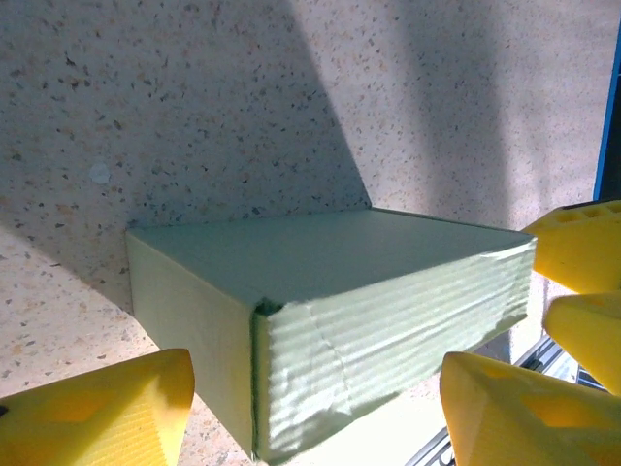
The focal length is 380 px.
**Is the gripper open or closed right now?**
Open

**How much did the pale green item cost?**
I can't tell its price from the photo.

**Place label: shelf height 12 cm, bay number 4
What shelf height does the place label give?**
The label gives a shelf height of 12 cm.

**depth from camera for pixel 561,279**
19.6 cm

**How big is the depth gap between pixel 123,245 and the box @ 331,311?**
6.3 cm

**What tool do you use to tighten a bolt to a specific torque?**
A torque wrench

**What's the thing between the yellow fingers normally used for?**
It looks like a box, which is normally used for holding or packaging things.

